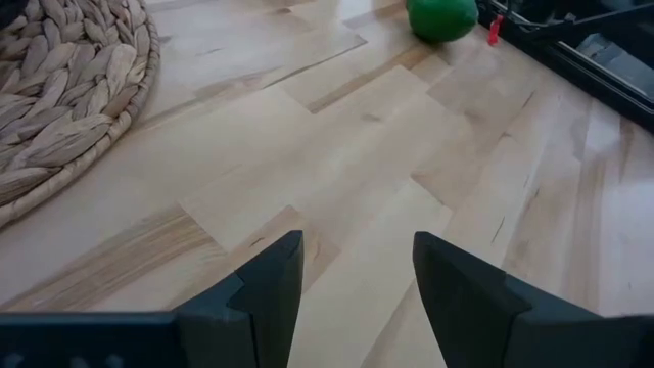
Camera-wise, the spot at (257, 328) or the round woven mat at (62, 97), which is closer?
The spot at (257, 328).
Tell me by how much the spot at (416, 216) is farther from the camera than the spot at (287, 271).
6.0 inches.
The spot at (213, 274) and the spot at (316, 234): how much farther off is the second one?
1.3 inches.
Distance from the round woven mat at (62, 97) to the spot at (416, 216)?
9.1 inches.
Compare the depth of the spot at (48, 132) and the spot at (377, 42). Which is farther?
The spot at (377, 42).
